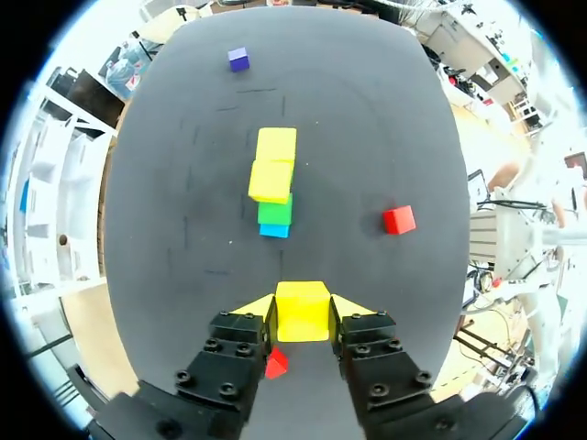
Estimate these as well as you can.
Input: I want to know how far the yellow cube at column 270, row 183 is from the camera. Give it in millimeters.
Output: 147
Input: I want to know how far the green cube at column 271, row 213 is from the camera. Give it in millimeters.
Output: 176
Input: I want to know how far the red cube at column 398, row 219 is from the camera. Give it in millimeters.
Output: 212
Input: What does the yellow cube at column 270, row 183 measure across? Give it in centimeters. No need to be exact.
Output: 3
